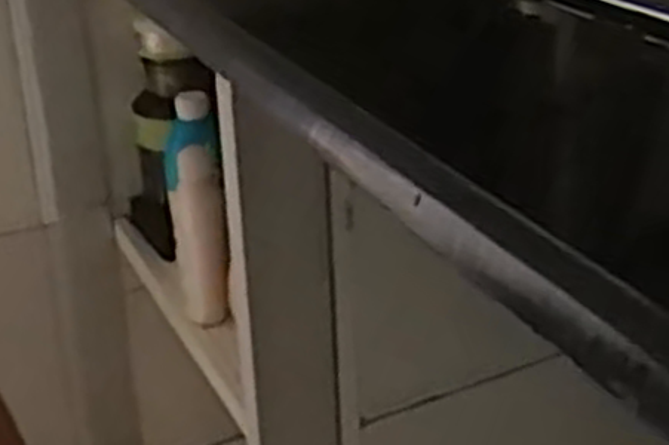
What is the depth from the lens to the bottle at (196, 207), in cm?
95.0
